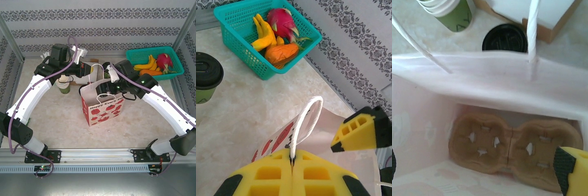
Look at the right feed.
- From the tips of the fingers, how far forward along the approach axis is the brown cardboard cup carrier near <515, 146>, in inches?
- 6.3 in
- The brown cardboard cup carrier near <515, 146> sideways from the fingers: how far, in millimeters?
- right by 69 mm
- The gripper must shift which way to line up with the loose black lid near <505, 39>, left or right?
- right
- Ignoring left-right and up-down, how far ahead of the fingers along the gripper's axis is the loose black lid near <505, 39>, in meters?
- 0.310 m
